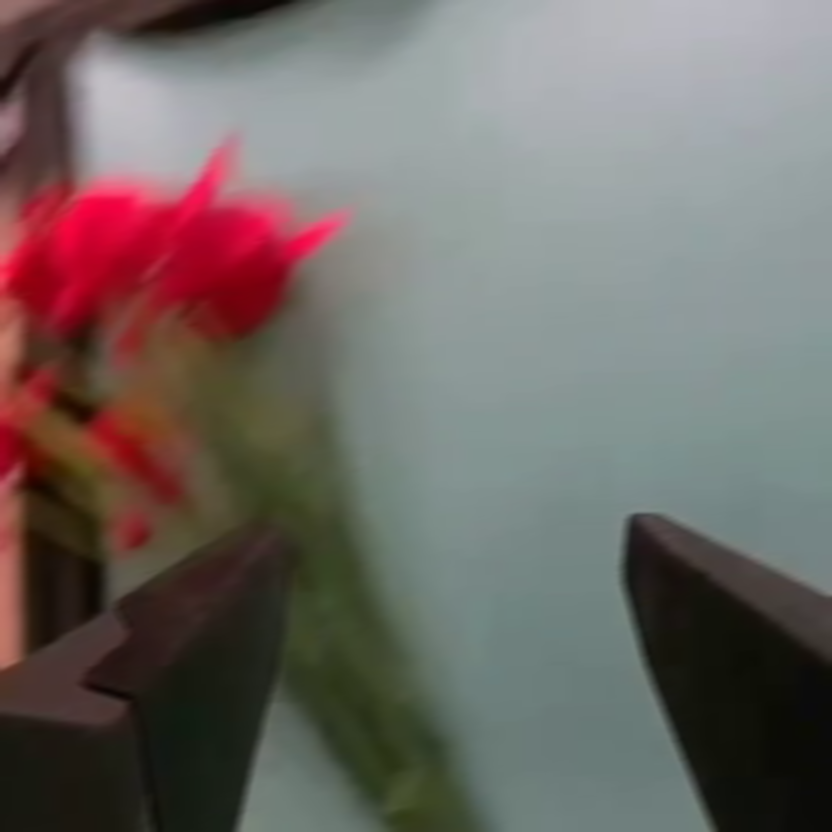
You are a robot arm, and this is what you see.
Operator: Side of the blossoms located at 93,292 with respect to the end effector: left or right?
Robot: left
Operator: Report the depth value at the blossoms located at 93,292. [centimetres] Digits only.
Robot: 18.9
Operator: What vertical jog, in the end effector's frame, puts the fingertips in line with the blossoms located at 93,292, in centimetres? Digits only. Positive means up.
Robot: 2.2
